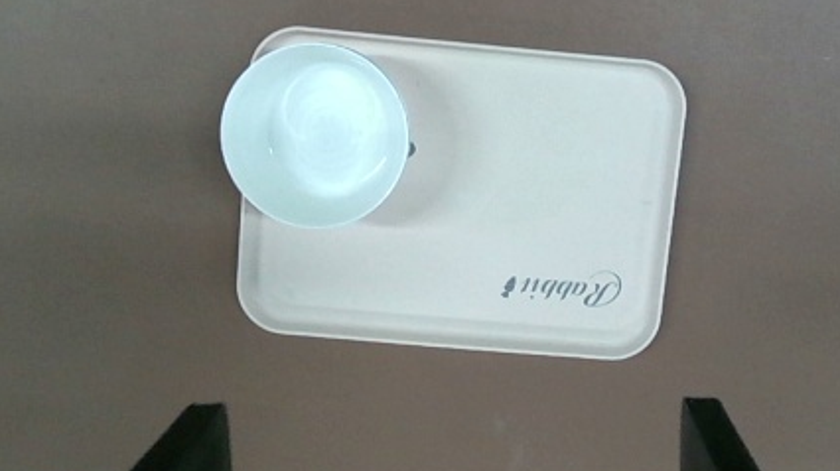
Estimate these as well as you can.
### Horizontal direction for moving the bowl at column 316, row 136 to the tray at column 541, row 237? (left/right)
Right.

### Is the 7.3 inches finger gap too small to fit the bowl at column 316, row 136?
No.

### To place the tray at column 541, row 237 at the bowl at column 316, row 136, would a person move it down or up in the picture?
Up.

